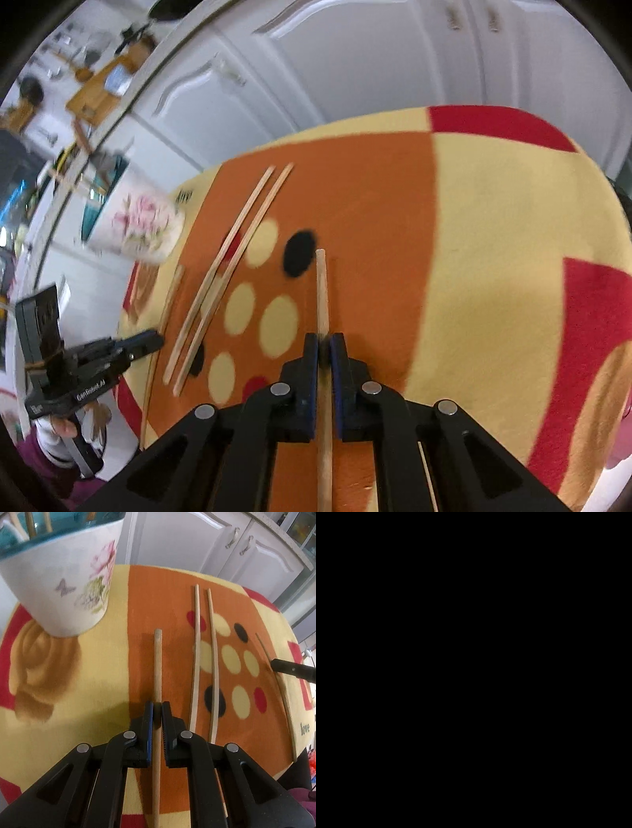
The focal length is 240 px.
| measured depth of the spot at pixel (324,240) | 16.3 cm |
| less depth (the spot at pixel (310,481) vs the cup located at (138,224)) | the spot at pixel (310,481) |
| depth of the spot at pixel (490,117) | 13.1 cm |
